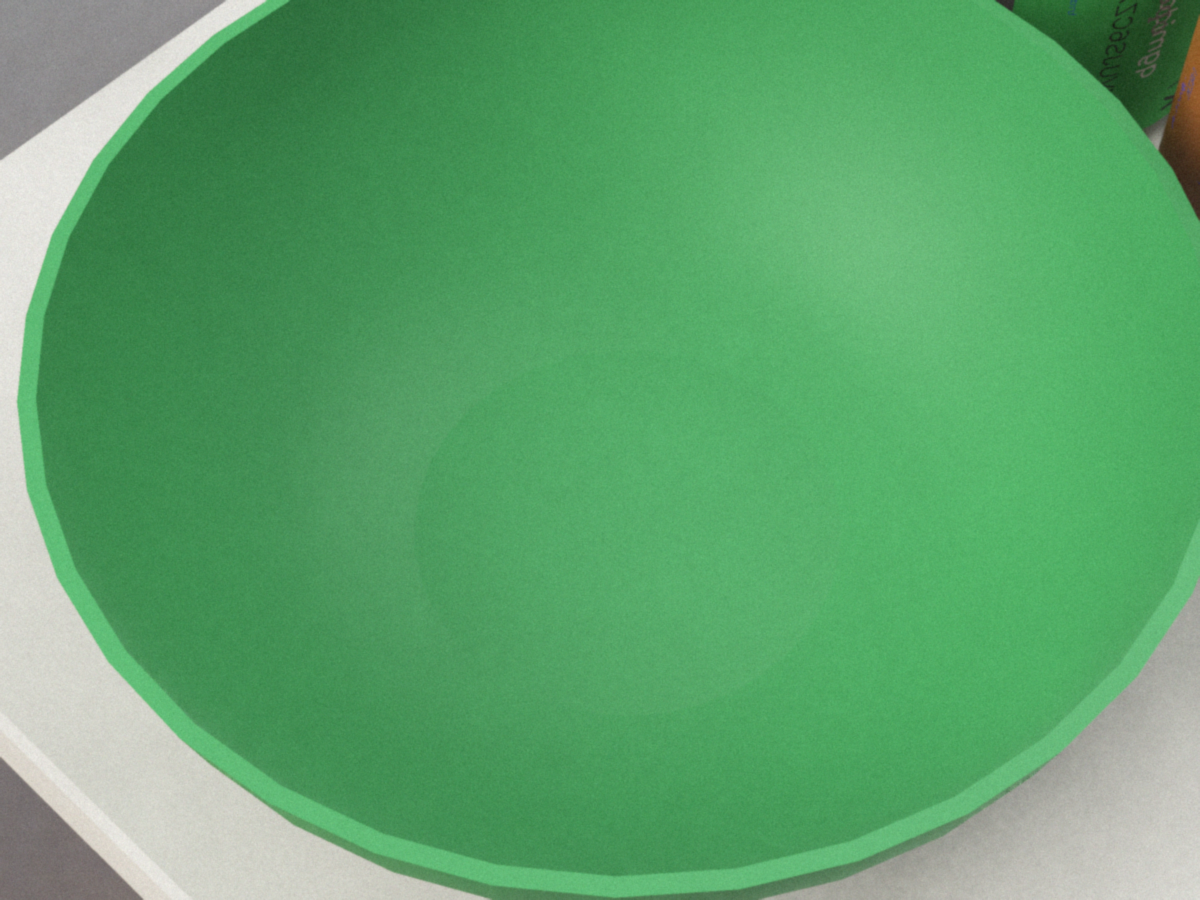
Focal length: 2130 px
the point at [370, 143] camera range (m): 0.405
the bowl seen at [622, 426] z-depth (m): 0.406
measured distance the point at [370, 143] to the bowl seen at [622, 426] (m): 0.072
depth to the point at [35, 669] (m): 0.383
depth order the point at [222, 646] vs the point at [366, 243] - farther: point at [366, 243]
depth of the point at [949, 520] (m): 0.386
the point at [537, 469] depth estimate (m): 0.401
